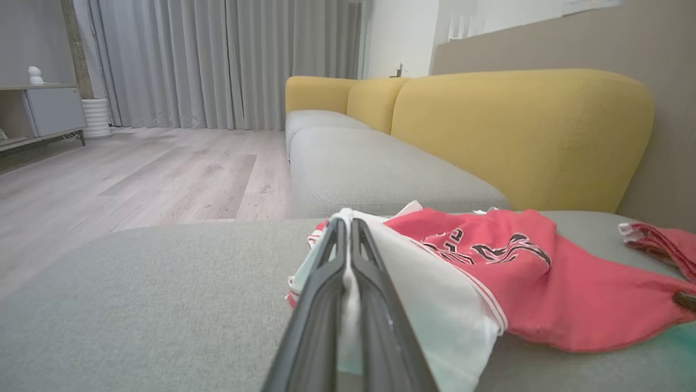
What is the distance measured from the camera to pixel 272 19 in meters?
3.02

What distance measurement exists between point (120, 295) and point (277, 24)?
363.4 cm

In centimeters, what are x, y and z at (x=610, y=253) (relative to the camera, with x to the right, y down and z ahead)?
(38.0, 6.7, 36.7)

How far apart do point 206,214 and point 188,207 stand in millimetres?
140

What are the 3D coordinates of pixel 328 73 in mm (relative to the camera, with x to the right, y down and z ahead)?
(-241, -1722, 3403)

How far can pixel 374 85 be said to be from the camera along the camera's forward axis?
1.95 meters

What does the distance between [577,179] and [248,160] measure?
198.8 centimetres

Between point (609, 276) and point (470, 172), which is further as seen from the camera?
point (470, 172)

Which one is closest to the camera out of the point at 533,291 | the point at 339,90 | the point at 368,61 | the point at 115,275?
the point at 533,291

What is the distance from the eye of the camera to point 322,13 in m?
3.12

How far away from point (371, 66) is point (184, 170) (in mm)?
2246

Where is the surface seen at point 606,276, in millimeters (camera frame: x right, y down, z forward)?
(293, 79, 287)

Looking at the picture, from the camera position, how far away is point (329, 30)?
321.7 centimetres

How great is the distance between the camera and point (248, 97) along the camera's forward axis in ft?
10.80

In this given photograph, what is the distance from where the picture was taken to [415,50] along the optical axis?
6.389ft

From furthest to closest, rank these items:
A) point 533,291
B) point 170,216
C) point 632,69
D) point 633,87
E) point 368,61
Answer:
1. point 368,61
2. point 170,216
3. point 632,69
4. point 633,87
5. point 533,291

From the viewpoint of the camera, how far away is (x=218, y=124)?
10.882ft

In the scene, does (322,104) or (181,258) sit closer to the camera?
(181,258)

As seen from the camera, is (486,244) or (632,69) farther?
(632,69)

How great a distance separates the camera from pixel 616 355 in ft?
0.69

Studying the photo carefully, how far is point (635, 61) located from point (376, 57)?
245.7 centimetres

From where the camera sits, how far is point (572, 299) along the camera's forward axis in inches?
10.09

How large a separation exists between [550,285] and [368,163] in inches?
23.48
